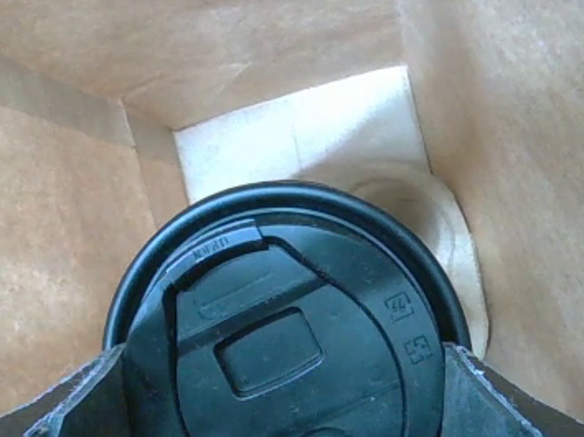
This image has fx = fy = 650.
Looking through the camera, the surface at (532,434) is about 89 millimeters away.
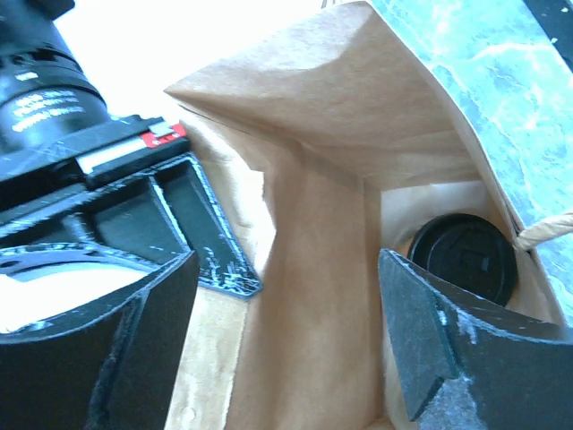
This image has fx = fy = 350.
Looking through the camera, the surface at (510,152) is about 350 millimeters away.
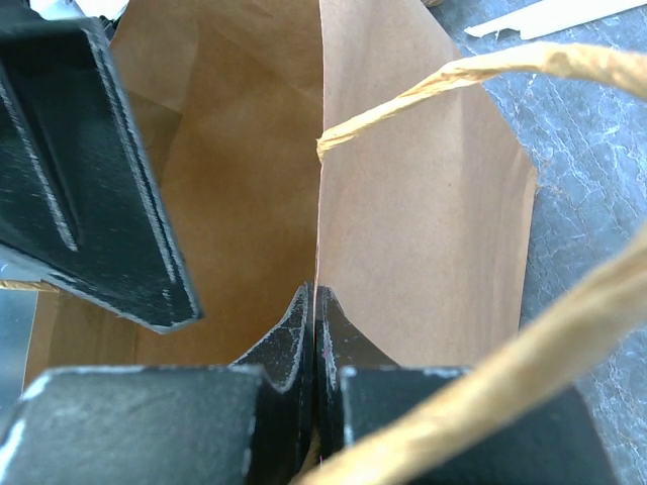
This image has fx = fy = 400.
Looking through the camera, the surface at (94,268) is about 105 millimeters away.
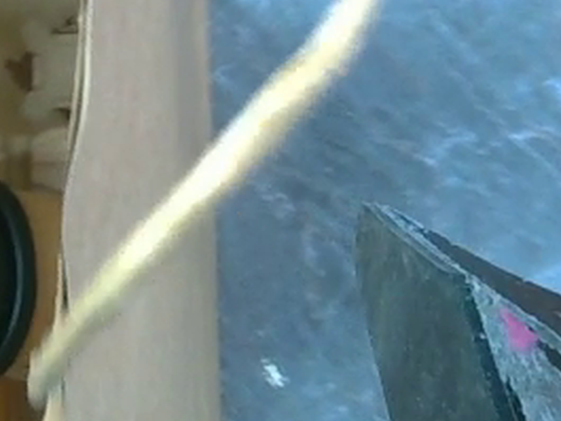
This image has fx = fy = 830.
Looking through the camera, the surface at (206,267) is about 409 millimeters away.
